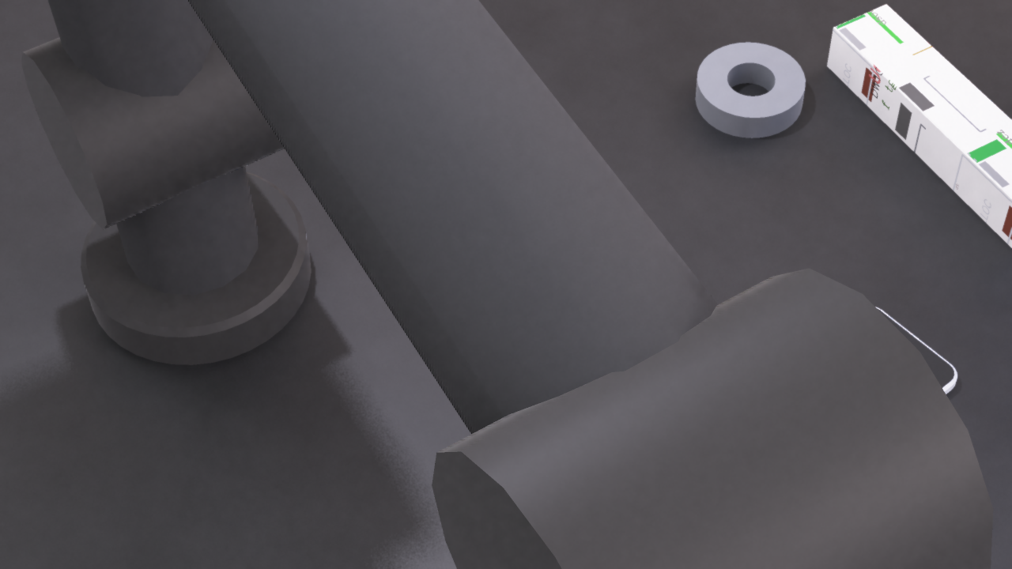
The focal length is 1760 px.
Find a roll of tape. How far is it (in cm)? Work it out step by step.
Location: (747, 109)
Edges: (696, 85), (803, 95)
Span in pixels = √((803 − 696)² + (95 − 85)²) = 107 px
Physical span ≈ 7.1 cm
Distance from the camera = focal length × physical span ÷ span in pixels = 1760 × 7.1 ÷ 107 = 116.8 cm
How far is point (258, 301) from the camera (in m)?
1.041
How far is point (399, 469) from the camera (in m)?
1.006
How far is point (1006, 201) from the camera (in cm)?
108.5
